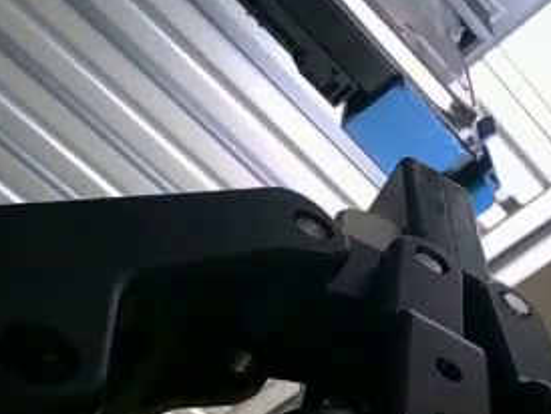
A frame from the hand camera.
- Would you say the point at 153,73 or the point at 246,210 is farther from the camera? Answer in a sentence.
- The point at 153,73, it's more distant.
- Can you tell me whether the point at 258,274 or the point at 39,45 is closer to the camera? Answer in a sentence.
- That's the point at 258,274.
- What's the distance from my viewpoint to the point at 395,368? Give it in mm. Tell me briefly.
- About 87 millimeters.
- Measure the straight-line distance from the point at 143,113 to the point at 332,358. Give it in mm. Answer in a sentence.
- They're about 288 millimeters apart.
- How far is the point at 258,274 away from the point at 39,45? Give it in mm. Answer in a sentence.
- It's about 298 millimeters.
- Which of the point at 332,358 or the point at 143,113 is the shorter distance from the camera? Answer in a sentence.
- The point at 332,358 is closer to the camera.
